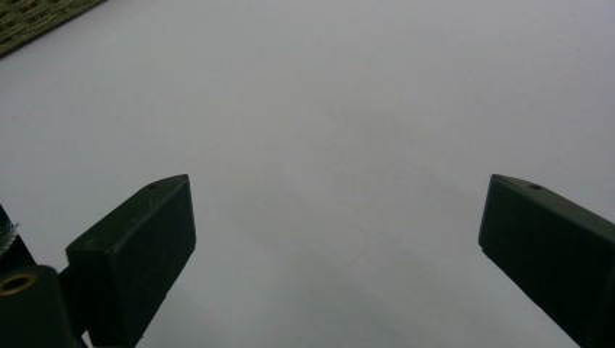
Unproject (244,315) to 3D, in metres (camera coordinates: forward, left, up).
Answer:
(0.167, 0.033, -0.075)

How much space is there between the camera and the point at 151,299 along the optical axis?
70mm

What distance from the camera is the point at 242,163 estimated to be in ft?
0.717

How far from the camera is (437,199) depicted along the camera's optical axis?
191 millimetres

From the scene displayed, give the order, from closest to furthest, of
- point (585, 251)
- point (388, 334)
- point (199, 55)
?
point (585, 251), point (388, 334), point (199, 55)

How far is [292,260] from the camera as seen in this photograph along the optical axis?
7.10 inches

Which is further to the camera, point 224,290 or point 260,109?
point 260,109

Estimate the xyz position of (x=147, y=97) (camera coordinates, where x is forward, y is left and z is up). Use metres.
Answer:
(0.262, 0.133, 0.063)

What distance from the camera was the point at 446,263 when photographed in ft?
0.563

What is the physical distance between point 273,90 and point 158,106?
94 millimetres

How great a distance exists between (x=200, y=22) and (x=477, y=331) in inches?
13.16

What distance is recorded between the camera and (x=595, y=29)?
0.256 m

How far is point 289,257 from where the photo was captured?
181 millimetres

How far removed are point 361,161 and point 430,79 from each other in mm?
94

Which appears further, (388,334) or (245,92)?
(245,92)

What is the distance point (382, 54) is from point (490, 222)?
207 millimetres

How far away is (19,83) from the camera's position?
28.6 centimetres

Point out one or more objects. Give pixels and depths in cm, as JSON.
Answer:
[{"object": "basket", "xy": [35, 19], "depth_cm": 31.1}]
